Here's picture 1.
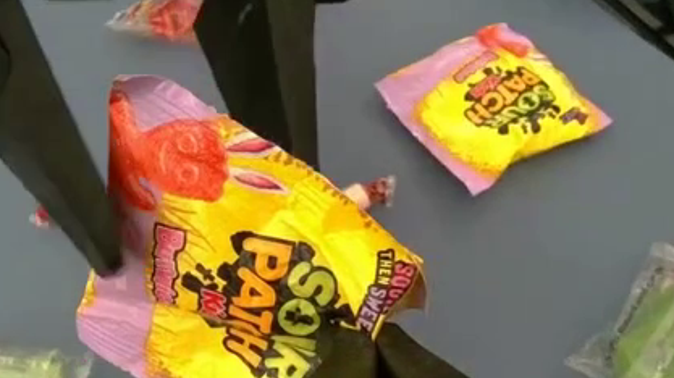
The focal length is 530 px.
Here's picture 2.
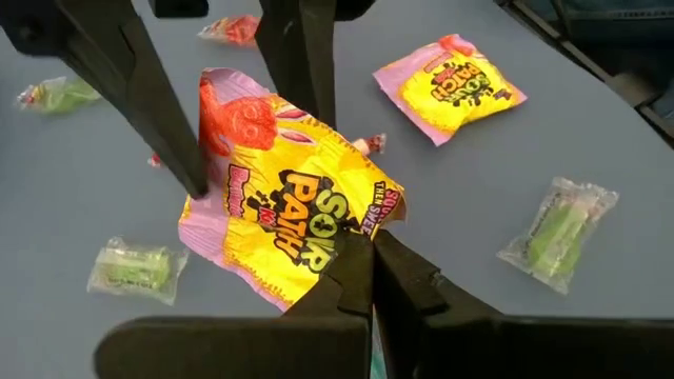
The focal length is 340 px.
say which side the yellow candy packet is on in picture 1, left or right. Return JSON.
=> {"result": "right"}
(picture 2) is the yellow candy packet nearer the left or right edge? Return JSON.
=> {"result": "right"}
